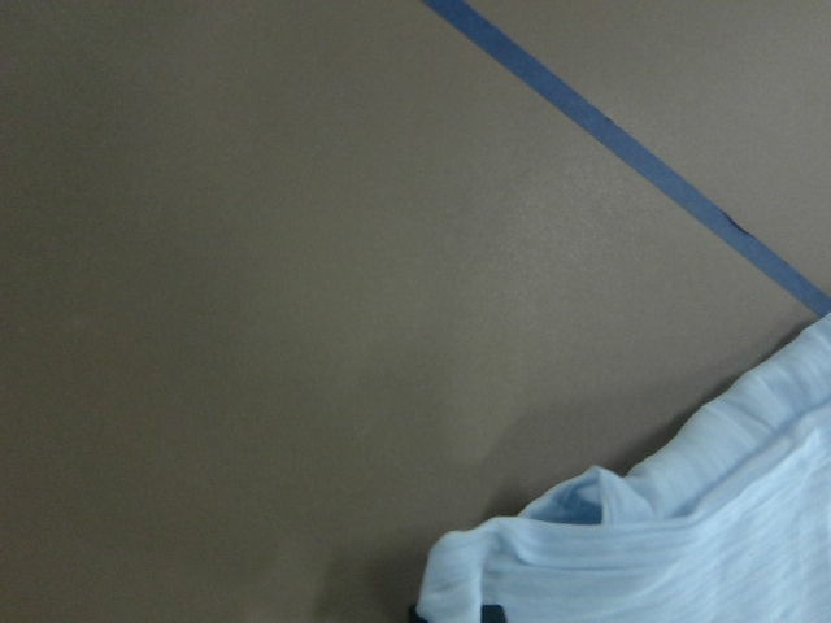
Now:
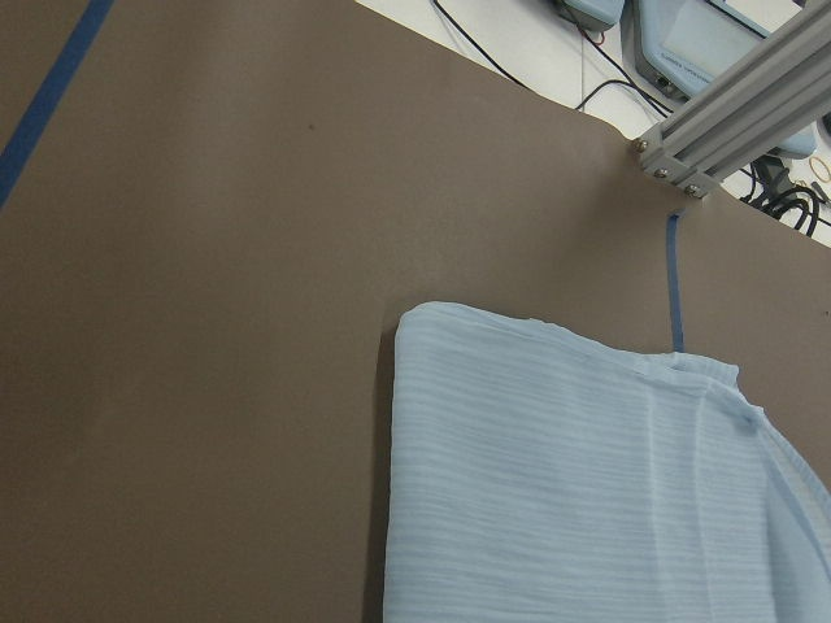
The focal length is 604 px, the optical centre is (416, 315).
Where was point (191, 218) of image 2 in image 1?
out of view
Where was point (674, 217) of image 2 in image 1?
out of view
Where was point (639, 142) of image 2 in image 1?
out of view
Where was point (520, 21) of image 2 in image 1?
out of view
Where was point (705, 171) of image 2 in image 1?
out of view
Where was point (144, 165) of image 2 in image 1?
out of view
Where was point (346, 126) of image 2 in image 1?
out of view
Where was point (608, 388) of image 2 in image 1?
out of view
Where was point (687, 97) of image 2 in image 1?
out of view
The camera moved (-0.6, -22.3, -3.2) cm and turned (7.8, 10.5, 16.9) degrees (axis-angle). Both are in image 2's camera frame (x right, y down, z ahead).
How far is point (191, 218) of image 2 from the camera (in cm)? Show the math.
Match in image 1: out of view, so can't triangulate
Depth ≈ 29.0 cm
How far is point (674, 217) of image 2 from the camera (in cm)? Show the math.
Match in image 1: out of view, so can't triangulate
Depth ≈ 46.7 cm
